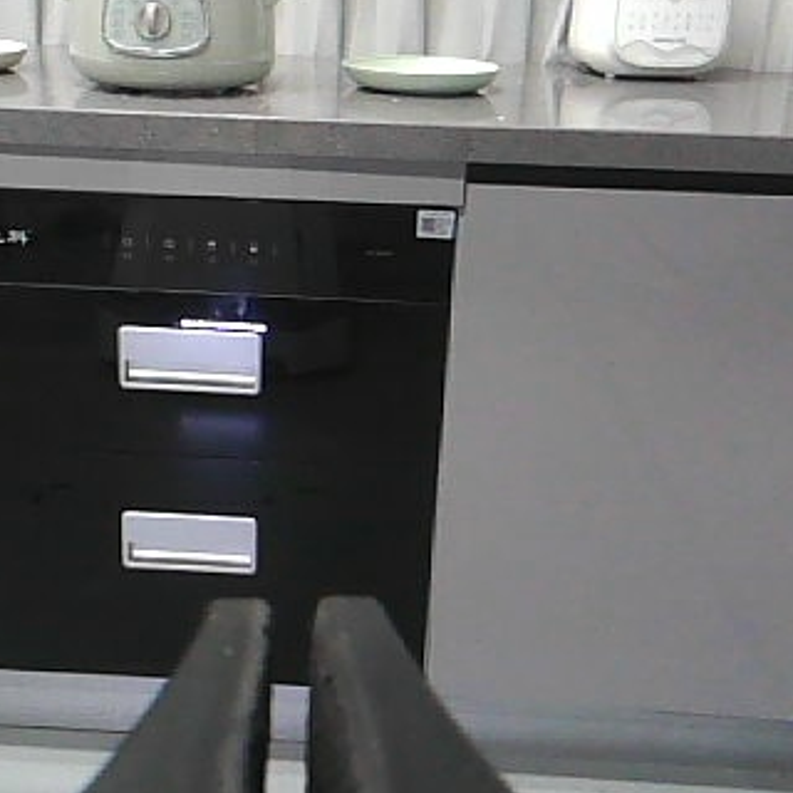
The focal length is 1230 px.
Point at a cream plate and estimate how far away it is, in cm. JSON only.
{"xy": [392, 73], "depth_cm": 145.6}
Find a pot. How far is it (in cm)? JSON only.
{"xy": [152, 30], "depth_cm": 135.3}
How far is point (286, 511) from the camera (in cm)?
147.6
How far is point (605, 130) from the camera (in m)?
1.278
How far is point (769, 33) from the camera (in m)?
1.816
